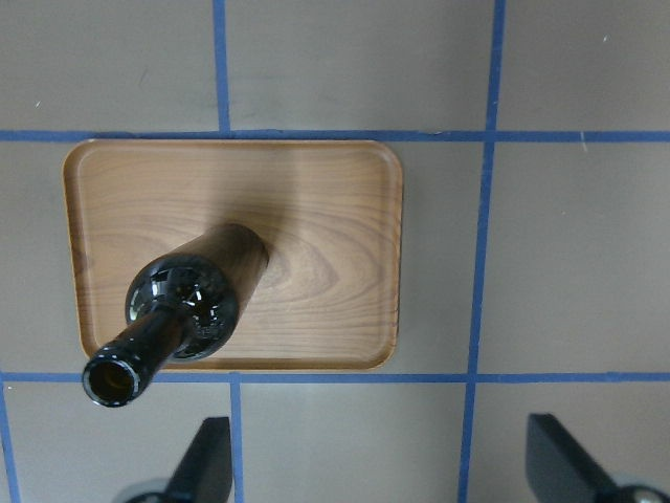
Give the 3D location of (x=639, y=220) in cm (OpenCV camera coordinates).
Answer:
(28.6, -2.9, 46.2)

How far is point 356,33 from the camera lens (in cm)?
42.3

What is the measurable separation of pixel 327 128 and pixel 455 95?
11.9 centimetres

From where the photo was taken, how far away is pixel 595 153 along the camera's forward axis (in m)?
0.448

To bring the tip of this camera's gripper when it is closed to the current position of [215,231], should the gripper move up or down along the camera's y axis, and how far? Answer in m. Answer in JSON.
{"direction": "up", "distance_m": 0.075}

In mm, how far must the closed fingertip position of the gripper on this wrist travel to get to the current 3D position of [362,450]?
385

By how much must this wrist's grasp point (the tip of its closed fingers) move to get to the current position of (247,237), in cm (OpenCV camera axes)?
(-9.3, -7.0, 26.8)

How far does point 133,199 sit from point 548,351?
432 mm

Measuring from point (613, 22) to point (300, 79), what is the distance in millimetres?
280

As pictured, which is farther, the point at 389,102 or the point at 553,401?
the point at 553,401

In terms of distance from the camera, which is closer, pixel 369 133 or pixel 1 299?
pixel 369 133

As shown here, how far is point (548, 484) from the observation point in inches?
5.23

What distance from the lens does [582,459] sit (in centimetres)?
11.9

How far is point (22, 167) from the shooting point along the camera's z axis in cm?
44.6

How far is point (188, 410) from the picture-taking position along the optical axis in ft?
1.644

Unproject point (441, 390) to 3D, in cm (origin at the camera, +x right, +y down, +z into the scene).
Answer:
(10.5, 14.4, 49.9)

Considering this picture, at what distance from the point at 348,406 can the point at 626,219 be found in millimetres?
329

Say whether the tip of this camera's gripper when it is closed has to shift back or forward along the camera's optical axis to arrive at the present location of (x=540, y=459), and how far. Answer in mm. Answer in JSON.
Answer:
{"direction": "back", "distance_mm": 23}

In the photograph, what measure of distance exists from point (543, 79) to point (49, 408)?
582 millimetres

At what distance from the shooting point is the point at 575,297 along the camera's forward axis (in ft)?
1.570

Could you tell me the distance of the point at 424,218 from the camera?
0.460m

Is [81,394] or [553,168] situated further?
[81,394]

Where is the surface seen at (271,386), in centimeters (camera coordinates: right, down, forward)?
(-7.0, 13.9, 49.6)

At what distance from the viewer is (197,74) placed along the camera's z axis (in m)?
0.430

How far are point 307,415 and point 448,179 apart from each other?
278 millimetres
